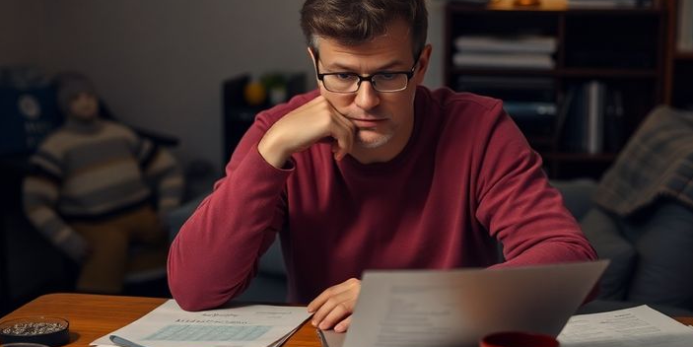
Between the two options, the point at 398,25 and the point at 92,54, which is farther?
the point at 92,54

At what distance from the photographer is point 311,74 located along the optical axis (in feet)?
13.9

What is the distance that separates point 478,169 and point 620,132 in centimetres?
223

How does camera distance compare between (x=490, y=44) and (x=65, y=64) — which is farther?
(x=65, y=64)

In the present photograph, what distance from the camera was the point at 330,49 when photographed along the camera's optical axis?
5.11 feet

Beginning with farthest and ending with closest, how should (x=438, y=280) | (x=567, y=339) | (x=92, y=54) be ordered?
(x=92, y=54)
(x=567, y=339)
(x=438, y=280)

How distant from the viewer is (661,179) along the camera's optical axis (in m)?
2.44

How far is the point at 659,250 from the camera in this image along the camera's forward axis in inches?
93.8

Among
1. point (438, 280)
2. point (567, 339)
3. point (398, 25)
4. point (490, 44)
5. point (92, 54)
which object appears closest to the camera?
point (438, 280)

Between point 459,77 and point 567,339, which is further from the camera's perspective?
point 459,77

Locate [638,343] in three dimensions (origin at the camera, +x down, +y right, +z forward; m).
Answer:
(0.22, 0.37, 1.30)

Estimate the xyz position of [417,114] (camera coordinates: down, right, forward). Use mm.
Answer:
(-100, 122, 1751)

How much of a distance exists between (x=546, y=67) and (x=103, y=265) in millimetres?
1711

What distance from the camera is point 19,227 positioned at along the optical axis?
4043mm

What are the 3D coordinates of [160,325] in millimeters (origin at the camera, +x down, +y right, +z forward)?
(211, -258, 1429)

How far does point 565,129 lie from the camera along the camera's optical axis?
3.81 meters

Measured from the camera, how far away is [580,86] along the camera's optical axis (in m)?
3.75

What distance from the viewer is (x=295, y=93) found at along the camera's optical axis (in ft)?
13.5

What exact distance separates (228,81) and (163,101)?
580mm

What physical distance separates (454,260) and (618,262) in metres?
0.86

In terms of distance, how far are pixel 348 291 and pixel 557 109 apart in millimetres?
2444

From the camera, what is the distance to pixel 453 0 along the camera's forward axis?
373 centimetres

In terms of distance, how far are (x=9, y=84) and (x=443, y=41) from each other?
1661mm
